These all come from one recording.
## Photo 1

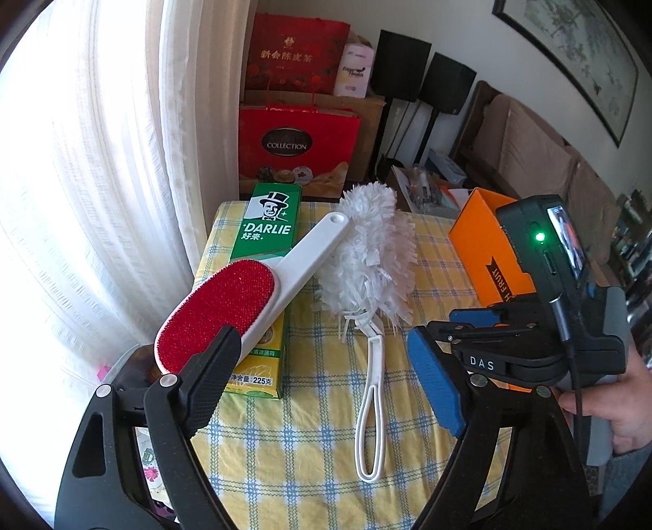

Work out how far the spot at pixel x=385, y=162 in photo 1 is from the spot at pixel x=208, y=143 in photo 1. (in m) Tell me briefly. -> 0.785 metres
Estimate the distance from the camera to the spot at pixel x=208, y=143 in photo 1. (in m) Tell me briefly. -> Depth: 0.365 metres.
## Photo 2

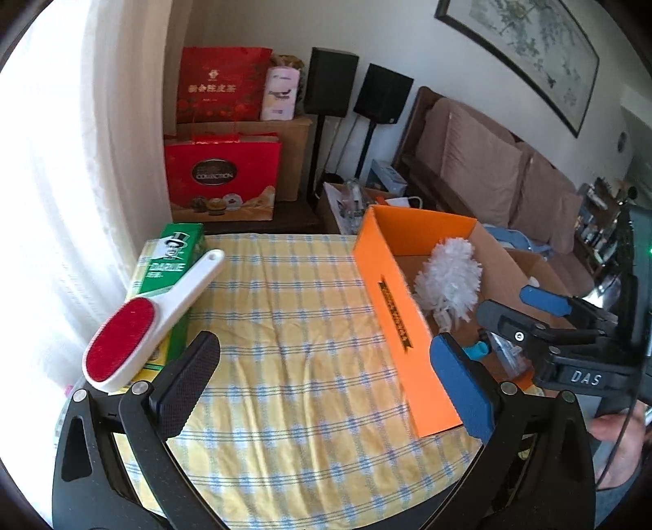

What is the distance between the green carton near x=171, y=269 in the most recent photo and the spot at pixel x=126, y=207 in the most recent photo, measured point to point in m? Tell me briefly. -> Somewhere around 0.224 metres.
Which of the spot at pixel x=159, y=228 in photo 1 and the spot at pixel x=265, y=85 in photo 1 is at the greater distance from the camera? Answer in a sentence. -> The spot at pixel x=265, y=85 in photo 1 is the more distant one.
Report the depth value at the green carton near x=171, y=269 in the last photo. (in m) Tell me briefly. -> It's about 0.254 metres away.
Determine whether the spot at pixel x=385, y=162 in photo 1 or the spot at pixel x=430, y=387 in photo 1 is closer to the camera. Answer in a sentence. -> The spot at pixel x=430, y=387 in photo 1 is nearer the lens.
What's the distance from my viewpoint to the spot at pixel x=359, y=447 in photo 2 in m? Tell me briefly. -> Around 0.199 metres.
